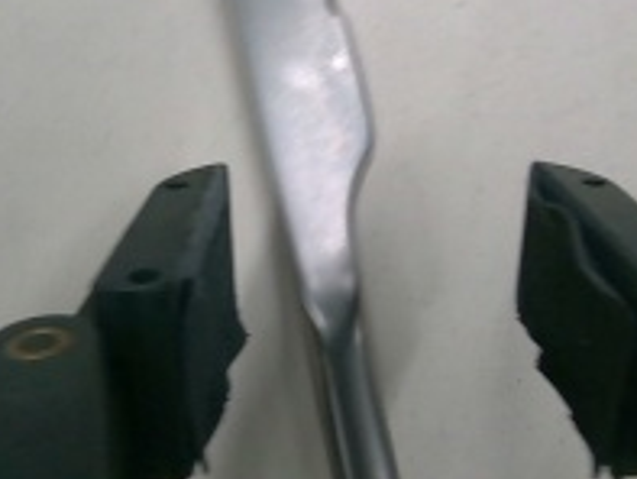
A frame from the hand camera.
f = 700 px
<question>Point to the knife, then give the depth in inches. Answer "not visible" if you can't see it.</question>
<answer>x=318, y=105, 5.1 in</answer>
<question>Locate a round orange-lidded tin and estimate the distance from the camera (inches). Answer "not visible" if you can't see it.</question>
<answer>not visible</answer>
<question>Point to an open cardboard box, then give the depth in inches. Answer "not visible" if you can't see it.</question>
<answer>not visible</answer>
